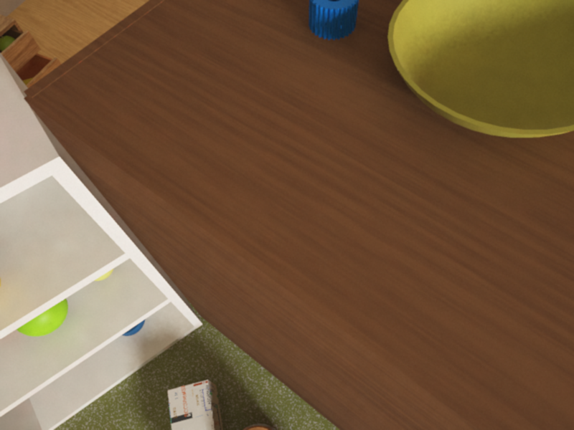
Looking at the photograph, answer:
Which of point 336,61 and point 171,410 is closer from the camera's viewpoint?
point 336,61

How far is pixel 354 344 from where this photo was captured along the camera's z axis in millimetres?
200

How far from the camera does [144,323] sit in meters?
0.73

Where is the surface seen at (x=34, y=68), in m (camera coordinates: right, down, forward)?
(-0.993, -0.576, 1.655)

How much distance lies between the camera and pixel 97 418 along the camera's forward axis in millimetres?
669

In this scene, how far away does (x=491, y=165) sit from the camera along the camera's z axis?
0.770 feet

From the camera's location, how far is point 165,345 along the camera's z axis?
0.71m

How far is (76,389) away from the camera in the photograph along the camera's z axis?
679 mm

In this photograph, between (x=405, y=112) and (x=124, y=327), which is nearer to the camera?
(x=405, y=112)

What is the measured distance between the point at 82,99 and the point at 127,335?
54.5cm

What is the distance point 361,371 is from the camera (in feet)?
0.77

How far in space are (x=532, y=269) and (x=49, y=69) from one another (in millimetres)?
1766

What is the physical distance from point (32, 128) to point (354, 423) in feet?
1.38

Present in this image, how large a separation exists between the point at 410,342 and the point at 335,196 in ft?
0.27

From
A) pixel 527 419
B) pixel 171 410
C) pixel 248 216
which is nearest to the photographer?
pixel 527 419

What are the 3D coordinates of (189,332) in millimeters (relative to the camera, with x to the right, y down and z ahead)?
(-169, 203, 726)

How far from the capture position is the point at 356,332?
19.4 centimetres
